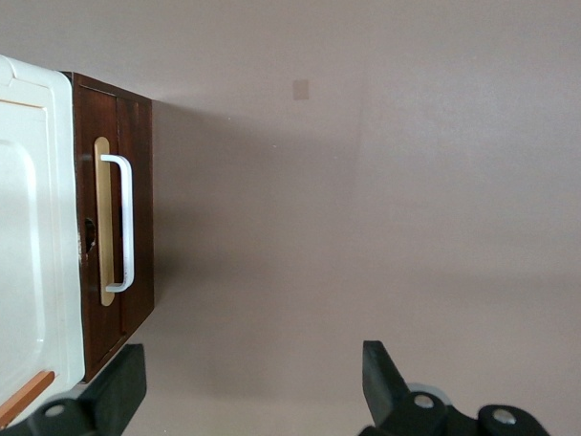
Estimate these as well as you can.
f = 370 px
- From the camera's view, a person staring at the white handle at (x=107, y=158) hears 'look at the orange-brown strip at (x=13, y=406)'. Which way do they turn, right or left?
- left
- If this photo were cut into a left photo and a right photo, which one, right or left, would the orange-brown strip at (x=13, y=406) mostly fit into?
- left
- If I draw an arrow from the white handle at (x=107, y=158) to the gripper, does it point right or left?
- right
